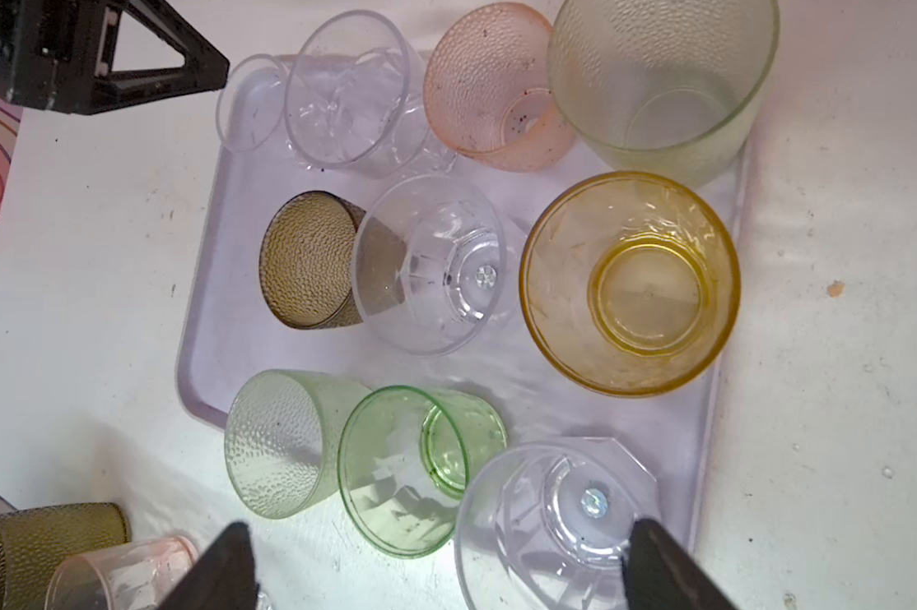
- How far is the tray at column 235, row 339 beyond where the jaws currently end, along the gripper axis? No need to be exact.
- 292 millimeters
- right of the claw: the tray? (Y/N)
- N
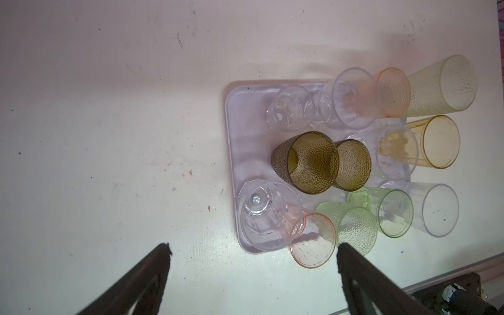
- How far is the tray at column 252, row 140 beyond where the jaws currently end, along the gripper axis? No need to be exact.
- 226 millimeters
